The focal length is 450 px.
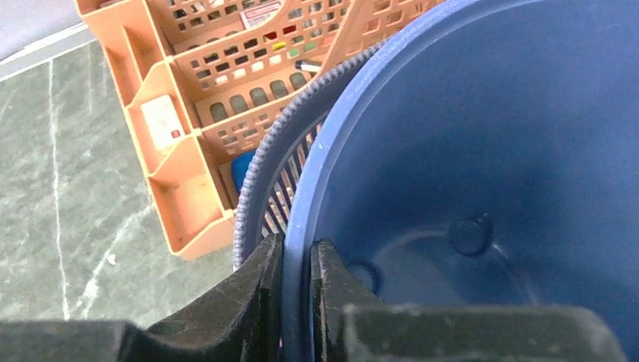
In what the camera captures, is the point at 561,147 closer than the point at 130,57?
Yes

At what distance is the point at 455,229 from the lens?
0.763 ft

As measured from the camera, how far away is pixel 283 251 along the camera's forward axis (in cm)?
12.8

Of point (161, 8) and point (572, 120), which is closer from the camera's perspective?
point (572, 120)

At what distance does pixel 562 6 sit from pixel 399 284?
13.7 centimetres

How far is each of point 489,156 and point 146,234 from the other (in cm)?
35.6

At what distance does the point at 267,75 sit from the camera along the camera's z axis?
1.651ft

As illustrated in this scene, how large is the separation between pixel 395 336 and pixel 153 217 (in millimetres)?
462

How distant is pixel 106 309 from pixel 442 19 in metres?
0.411

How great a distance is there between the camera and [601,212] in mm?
210

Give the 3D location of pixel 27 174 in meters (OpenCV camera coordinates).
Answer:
(-0.313, -0.007, 0.472)

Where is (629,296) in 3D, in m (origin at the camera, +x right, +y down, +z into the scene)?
(0.142, 0.053, 0.202)

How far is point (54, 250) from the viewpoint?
44.7cm

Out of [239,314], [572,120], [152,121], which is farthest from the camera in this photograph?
[152,121]

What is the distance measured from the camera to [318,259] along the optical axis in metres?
0.116

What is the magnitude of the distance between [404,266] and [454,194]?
4.4 centimetres

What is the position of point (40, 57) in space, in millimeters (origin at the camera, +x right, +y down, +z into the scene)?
(-327, -145, 519)

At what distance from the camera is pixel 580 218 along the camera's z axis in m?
0.215

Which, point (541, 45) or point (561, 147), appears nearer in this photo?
point (541, 45)

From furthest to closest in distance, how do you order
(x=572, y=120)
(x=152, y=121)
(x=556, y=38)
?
(x=152, y=121) → (x=572, y=120) → (x=556, y=38)

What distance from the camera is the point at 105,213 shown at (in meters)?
0.459

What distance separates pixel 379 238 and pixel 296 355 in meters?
0.111

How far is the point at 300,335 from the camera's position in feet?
0.380
